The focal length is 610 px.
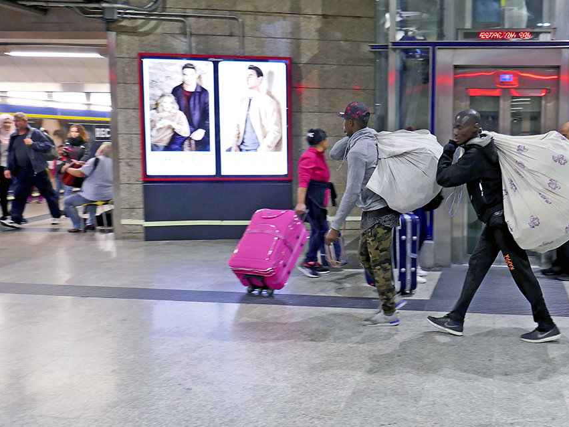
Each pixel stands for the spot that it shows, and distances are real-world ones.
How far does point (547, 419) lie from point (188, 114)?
22.0 feet

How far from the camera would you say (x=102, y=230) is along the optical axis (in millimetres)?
10091

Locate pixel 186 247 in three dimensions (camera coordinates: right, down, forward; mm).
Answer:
(-1348, 463, 8397)

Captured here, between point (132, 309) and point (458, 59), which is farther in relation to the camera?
point (458, 59)

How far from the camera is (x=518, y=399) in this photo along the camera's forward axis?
3.29 metres

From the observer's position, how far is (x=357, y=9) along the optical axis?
9.00 metres

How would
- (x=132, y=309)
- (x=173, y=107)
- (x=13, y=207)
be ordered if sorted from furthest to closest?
(x=13, y=207) > (x=173, y=107) > (x=132, y=309)

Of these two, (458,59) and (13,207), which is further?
(13,207)

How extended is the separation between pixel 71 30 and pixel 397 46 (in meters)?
5.40

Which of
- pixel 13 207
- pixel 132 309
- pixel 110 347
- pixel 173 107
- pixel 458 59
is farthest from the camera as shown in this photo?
pixel 13 207

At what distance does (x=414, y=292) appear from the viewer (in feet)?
18.8

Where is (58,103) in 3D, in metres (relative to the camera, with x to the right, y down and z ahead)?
(-6.03, -2.93, 16.34)

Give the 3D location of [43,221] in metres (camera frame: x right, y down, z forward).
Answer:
(-4.50, 0.14, 11.46)

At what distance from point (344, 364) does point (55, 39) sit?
8143 mm

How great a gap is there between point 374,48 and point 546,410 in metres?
4.92

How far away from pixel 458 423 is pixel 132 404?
171cm

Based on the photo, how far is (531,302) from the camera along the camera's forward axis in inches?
166

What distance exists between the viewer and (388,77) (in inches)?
268

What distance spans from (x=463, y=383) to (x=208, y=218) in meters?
5.88

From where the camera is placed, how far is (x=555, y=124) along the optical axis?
6.66 m

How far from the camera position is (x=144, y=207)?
8.84 metres

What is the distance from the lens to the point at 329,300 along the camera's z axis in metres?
5.51

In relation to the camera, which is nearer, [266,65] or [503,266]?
[503,266]
